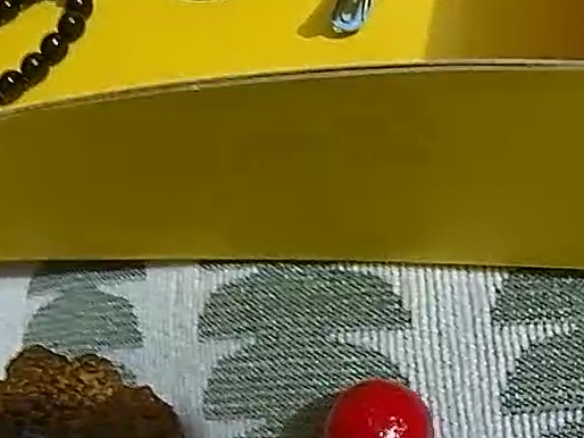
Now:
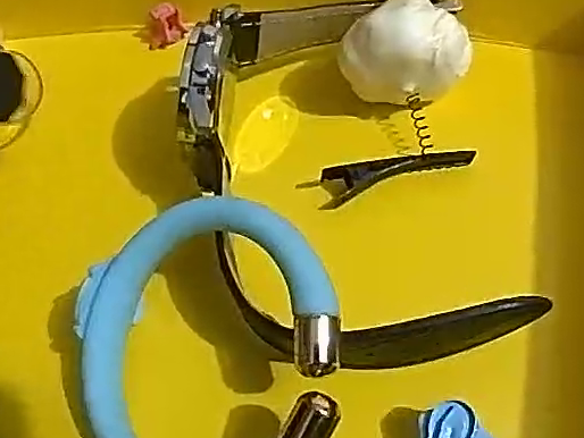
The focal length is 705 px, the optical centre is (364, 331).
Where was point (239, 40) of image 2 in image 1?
out of view
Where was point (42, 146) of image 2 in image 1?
out of view
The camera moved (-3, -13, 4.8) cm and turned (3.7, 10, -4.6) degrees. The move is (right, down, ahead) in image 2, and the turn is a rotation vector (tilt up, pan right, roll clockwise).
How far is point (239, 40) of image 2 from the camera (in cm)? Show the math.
Match in image 1: out of view, so can't triangulate
Depth: about 17.4 cm
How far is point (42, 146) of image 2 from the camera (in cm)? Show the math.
Match in image 1: out of view, so can't triangulate
Depth: about 19.7 cm
